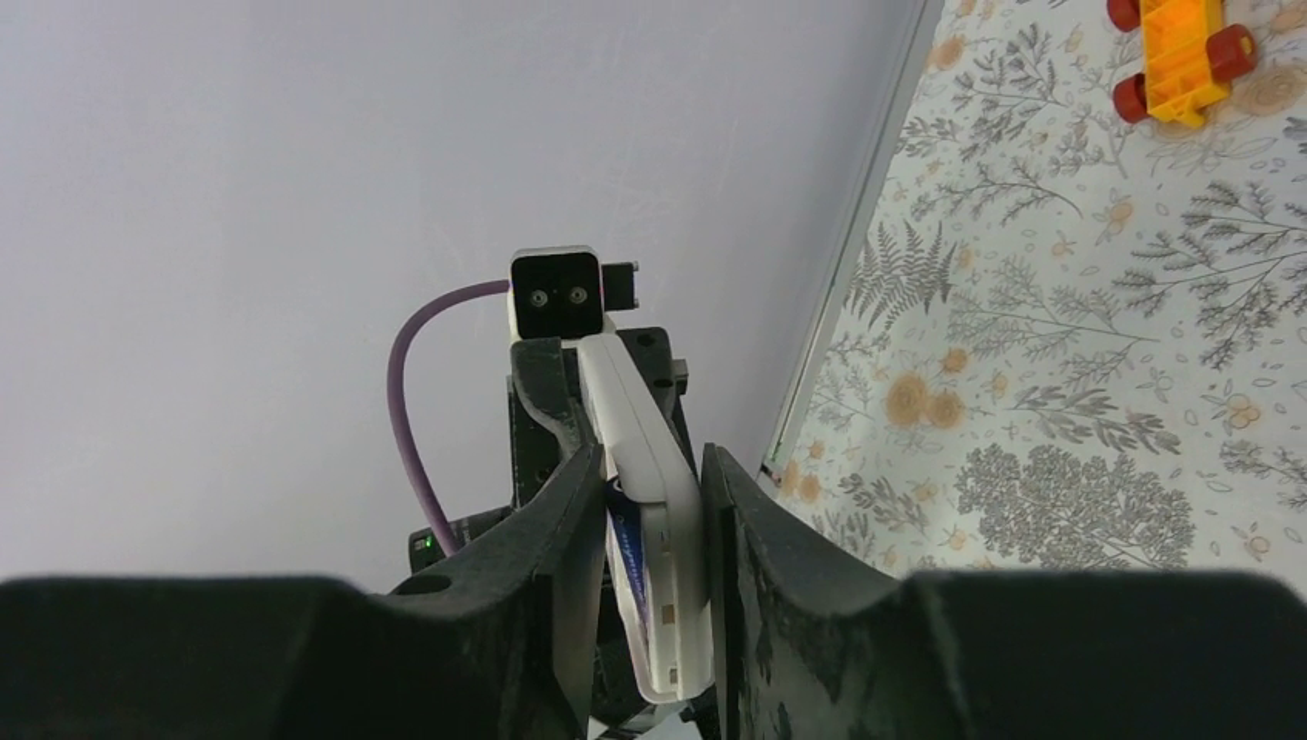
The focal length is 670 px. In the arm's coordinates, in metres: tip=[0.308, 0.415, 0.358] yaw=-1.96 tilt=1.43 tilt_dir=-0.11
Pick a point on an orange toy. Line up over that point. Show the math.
Orange toy: at (1195, 54)
Where the gripper would land: (663, 460)
Offset right in the image ≈ 0.018 m
Offset up in the image ≈ 0.266 m
Image right, in the arm's axes = (cos(yaw), sin(yaw)) = (cos(-1.96), sin(-1.96)) = (-0.379, -0.925)
Image up, in the arm's axes = (-sin(yaw), cos(yaw)) = (0.925, -0.379)
Move = offset right × image right + offset up × image up = 0.018 × (-0.379, -0.925) + 0.266 × (0.925, -0.379) = (0.239, -0.117) m
New position = tip + move = (0.308, 0.415) + (0.239, -0.117) = (0.547, 0.298) m
Length of the move = √(0.239² + (-0.117)²) = 0.266 m
Lined up already (within 0.02 m)? 0.266 ≥ 0.02, so no
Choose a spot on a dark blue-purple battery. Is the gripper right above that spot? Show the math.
Dark blue-purple battery: at (623, 509)
Where the gripper would land: (663, 460)
Offset right in the image ≈ 0.007 m, ignoring height (the point only appears left of the landing spot because of the viewpoint)
Offset up in the image ≈ -0.013 m
Image right, in the arm's axes = (cos(yaw), sin(yaw)) = (cos(-1.96), sin(-1.96)) = (-0.379, -0.925)
Image up, in the arm's axes = (-sin(yaw), cos(yaw)) = (0.925, -0.379)
Move = offset right × image right + offset up × image up = 0.007 × (-0.379, -0.925) + (-0.013) × (0.925, -0.379) = (-0.015, -0.002) m
New position = tip + move = (0.308, 0.415) + (-0.015, -0.002) = (0.293, 0.413) m
Length of the move = √((-0.015)² + (-0.002)²) = 0.015 m
Lined up (within 0.02 m)? 0.015 < 0.02, so yes
